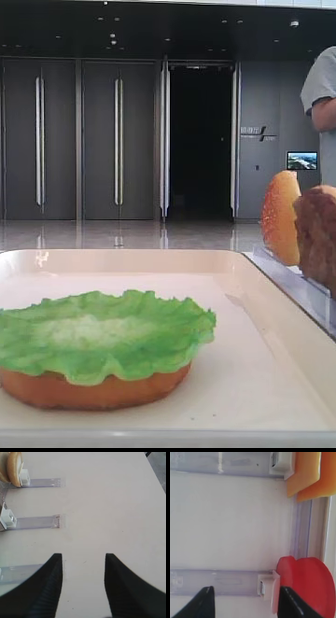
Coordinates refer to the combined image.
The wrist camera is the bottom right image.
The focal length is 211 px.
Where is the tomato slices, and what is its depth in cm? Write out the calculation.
Pixel: (310, 586)
Edges: (280, 558), (335, 599)
Size in the image = √((335 - 280)² + (599 - 558)²) = 69 px
Actual size ≈ 6.9 cm
Distance = focal length × actual size / size in the image = 211 × 6.9 / 69 = 21.1 cm
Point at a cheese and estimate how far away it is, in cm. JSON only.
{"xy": [314, 474], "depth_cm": 18.1}
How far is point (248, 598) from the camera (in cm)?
27.7
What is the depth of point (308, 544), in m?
0.275
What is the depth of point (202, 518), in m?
0.263
